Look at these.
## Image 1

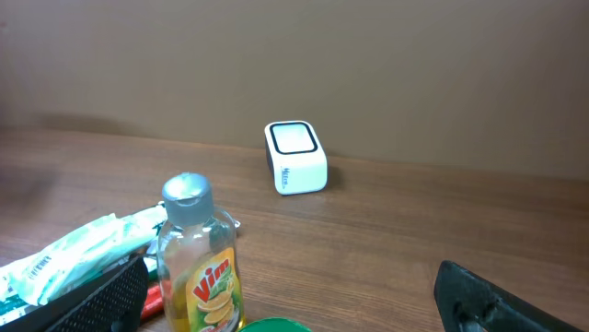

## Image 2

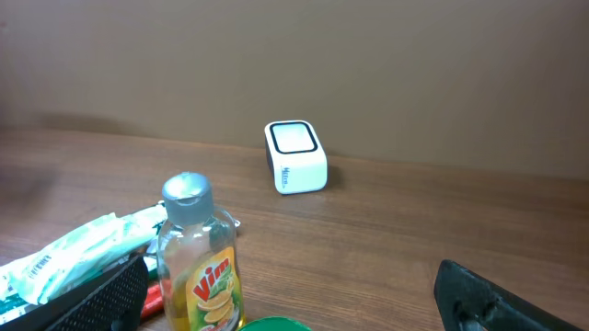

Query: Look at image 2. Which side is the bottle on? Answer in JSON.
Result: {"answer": "left"}
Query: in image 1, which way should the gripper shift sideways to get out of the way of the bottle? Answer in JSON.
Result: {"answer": "right"}
